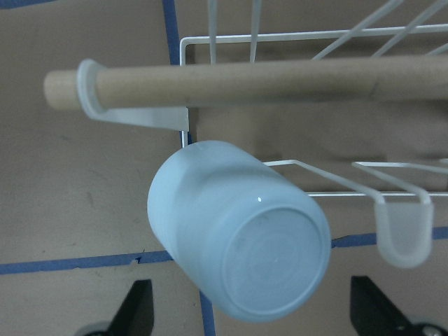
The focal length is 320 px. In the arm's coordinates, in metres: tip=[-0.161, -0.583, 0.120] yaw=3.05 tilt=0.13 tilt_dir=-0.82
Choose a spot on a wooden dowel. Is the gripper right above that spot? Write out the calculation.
Wooden dowel: pixel (280, 80)
Spot straight below the gripper: (250, 287)
Gap right in the image: about 0.013 m
Gap up in the image: about 0.088 m
Image right, in the arm's axes = (cos(yaw), sin(yaw)) = (cos(3.05), sin(3.05)) = (-0.996, 0.091)
Image up, in the arm's axes = (-sin(yaw), cos(yaw)) = (-0.091, -0.996)
Move = gap right * image right + gap up * image up = 0.013 * (-0.996, 0.091) + 0.088 * (-0.091, -0.996) = (-0.021, -0.086) m
Target = tip + move = (-0.161, -0.583) + (-0.021, -0.086) = (-0.182, -0.669) m
Length of the move = sqrt((-0.021)^2 + (-0.086)^2) = 0.089 m
Lined up (within 0.02 m)? 0.089 >= 0.02, so no
